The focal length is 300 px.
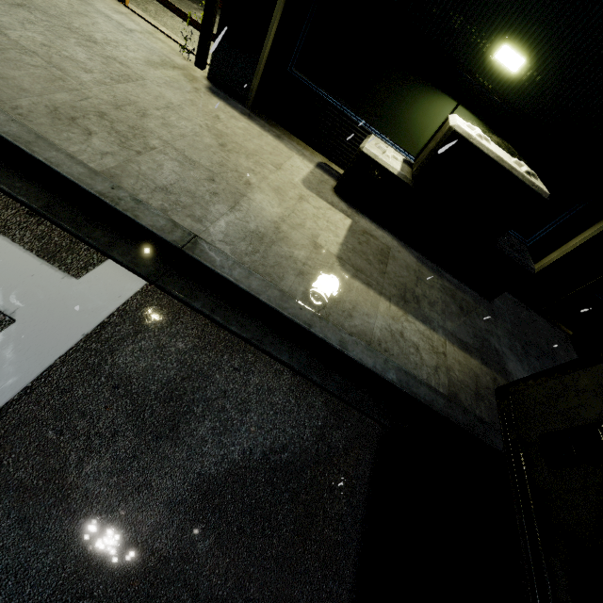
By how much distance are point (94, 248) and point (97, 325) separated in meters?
0.92

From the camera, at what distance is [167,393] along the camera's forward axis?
2674 mm

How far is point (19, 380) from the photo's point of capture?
226 cm

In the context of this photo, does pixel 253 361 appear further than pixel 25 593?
Yes

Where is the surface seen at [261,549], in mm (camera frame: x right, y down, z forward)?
(-310, 1923, 2336)

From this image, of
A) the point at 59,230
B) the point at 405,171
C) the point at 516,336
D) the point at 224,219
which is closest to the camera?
the point at 59,230

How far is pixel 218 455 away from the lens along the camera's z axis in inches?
101

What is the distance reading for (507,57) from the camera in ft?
15.2

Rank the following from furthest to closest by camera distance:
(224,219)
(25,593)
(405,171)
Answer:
(405,171), (224,219), (25,593)

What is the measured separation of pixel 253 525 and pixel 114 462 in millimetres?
1182

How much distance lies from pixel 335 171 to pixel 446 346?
4.19 metres

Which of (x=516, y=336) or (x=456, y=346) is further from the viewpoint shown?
(x=516, y=336)

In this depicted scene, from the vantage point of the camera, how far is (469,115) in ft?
18.0

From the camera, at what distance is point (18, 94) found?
356cm

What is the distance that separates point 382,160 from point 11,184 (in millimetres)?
5025

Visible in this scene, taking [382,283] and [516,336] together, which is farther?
[516,336]

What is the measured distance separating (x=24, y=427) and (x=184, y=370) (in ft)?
3.74

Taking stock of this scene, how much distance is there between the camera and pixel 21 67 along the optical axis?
12.6ft

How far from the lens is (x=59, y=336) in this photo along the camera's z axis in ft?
8.36

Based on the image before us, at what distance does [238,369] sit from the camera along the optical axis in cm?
311

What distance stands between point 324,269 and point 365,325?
972 mm

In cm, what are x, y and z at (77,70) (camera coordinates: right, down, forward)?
(-324, -335, 436)

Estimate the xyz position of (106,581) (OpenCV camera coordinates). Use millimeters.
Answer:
(-1219, 1757, 1890)
